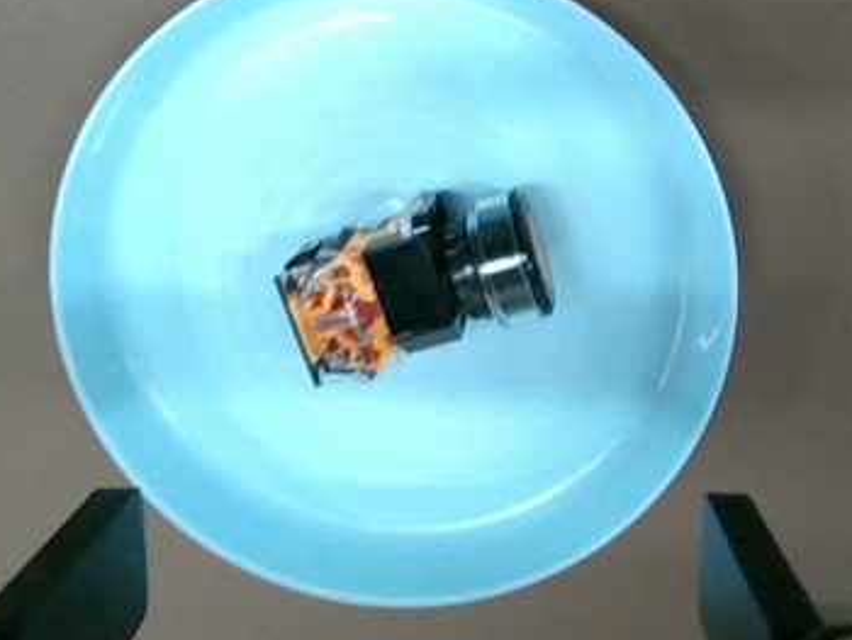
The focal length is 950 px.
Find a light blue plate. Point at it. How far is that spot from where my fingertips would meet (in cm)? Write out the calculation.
Where the fingertips would meet: at (423, 544), depth ≈ 16.4 cm
Light blue plate: at (342, 81), depth ≈ 25.5 cm
Ahead = object depth - fingertip depth = 25.5 - 16.4 = 9.1 cm
Right of the fingertips ≈ -2.8 cm
Down from the fingertips ≈ -9.1 cm
Distance = sqrt(ahead^2 + right^2 + down^2) = sqrt(9.1^2 + (-2.8)^2 + (-9.1)^2) = 13.2 cm
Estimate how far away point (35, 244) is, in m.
0.275
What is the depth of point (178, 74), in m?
0.251
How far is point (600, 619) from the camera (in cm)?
29.3
